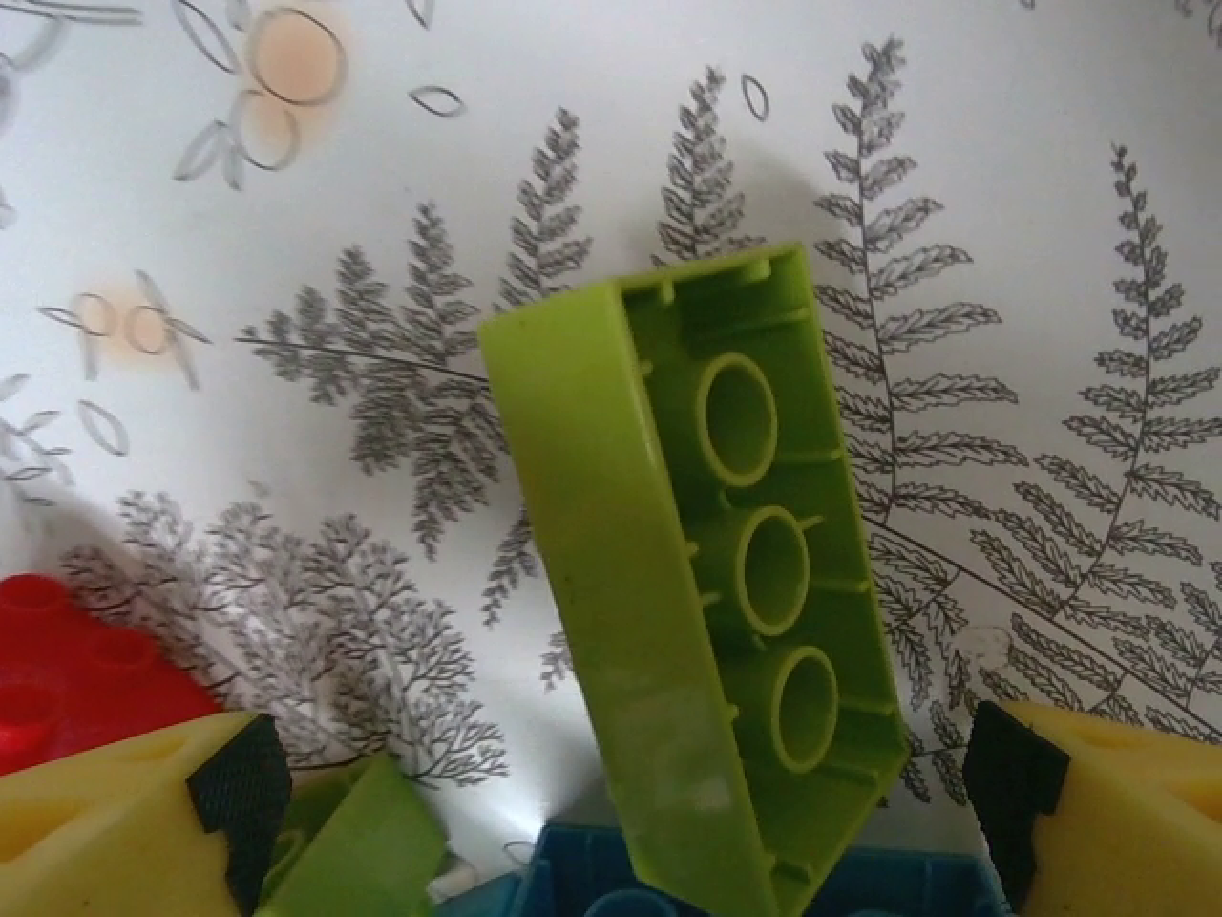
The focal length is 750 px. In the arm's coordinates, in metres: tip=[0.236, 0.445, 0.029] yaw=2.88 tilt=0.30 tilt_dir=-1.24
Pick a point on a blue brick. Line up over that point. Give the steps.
Blue brick: at (879, 883)
Going straight down, the gripper lands at: (640, 690)
Offset right in the picture ≈ 0.034 m
Offset up in the picture ≈ -0.026 m
Picture right, in the arm's axes = (cos(yaw), sin(yaw)) = (cos(2.88), sin(2.88)) = (-0.966, 0.259)
Picture up, in the arm's axes = (-sin(yaw), cos(yaw)) = (-0.259, -0.966)
Move = offset right × picture right + offset up × picture up = 0.034 × (-0.966, 0.259) + (-0.026) × (-0.259, -0.966) = (-0.026, 0.034) m
Goal = tip + move = (0.236, 0.445) + (-0.026, 0.034) = (0.210, 0.479) m
Distance to move = √((-0.026)² + 0.034²) = 0.043 m
Lined up already (within 0.02 m)? 0.043 ≥ 0.02, so no
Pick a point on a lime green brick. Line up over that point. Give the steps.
Lime green brick: at (716, 572)
Going straight down, the gripper lands at: (640, 690)
Offset right in the picture ≈ 0.011 m
Offset up in the picture ≈ 0.027 m
Picture right, in the arm's axes = (cos(yaw), sin(yaw)) = (cos(2.88), sin(2.88)) = (-0.966, 0.259)
Picture up, in the arm's axes = (-sin(yaw), cos(yaw)) = (-0.259, -0.966)
Move = offset right × picture right + offset up × picture up = 0.011 × (-0.966, 0.259) + 0.027 × (-0.259, -0.966) = (-0.018, -0.023) m
Goal = tip + move = (0.236, 0.445) + (-0.018, -0.023) = (0.218, 0.422) m
Distance to move = √((-0.018)² + (-0.023)²) = 0.029 m
Lined up already (within 0.02 m)? 0.029 ≥ 0.02, so no
